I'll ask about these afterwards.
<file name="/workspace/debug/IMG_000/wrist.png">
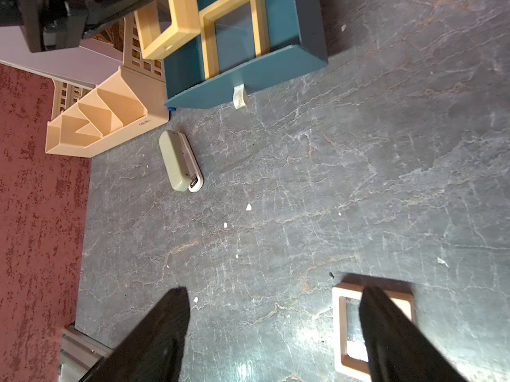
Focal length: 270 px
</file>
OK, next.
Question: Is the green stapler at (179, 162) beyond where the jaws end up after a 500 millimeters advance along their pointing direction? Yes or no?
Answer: No

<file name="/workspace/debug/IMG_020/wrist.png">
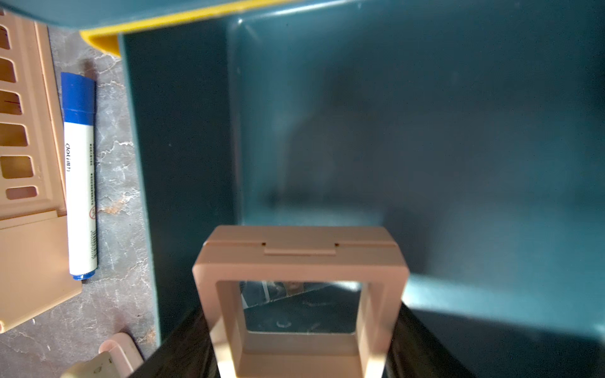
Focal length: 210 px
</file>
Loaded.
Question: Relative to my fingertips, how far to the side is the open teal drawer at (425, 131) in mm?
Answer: The arm's lateral step to align the jaws with the open teal drawer at (425, 131) is 59 millimeters right.

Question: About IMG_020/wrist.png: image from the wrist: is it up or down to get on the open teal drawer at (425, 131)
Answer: To point right at the open teal drawer at (425, 131), the image-frame shift for the gripper is up.

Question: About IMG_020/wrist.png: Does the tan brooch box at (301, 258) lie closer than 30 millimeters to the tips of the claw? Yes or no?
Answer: No

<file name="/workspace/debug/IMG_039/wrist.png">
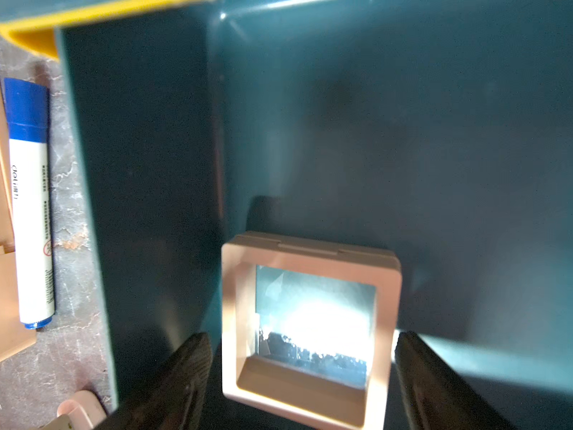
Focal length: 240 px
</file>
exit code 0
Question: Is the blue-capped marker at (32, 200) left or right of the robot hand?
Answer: The side of the gripper that the blue-capped marker at (32, 200) is on is the left.

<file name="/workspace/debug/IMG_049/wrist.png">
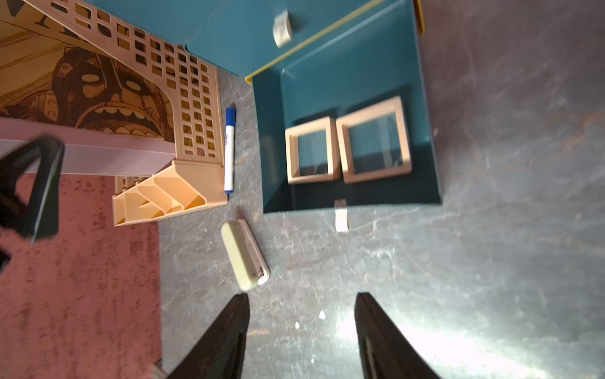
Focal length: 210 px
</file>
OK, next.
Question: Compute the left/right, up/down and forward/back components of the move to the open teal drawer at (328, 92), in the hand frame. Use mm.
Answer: The arm brings its fingertips to the open teal drawer at (328, 92) by translating the gripper 36 millimeters right, 67 millimeters up and 230 millimeters forward.

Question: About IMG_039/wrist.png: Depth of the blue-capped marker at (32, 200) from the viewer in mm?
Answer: The blue-capped marker at (32, 200) is at a depth of 147 millimeters.

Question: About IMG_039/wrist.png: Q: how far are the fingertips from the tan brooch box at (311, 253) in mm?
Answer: The tan brooch box at (311, 253) is located 36 millimeters from the end effector's fingertips.

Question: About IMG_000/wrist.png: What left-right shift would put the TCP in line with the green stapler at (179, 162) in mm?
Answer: The lateral move that lines the hand up with the green stapler at (179, 162) is 139 millimeters left.

